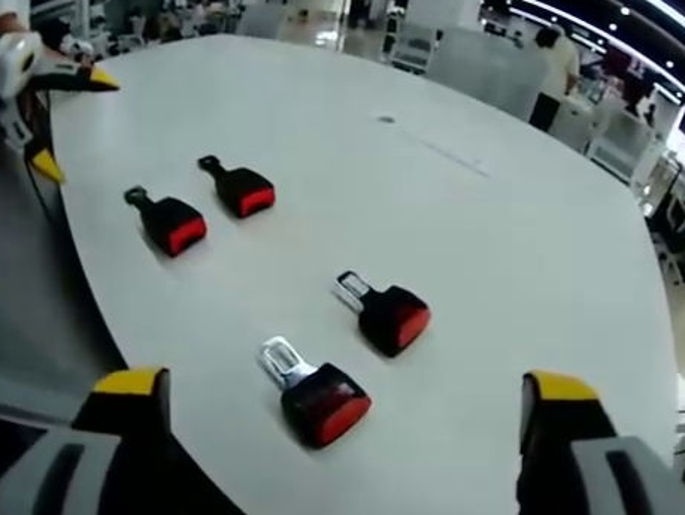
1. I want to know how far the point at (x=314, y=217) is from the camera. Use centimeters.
About 36.2 cm from the camera.
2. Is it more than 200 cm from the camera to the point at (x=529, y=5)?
yes
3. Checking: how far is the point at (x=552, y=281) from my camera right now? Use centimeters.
The depth is 34.7 cm.
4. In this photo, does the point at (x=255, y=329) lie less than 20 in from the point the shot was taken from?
yes
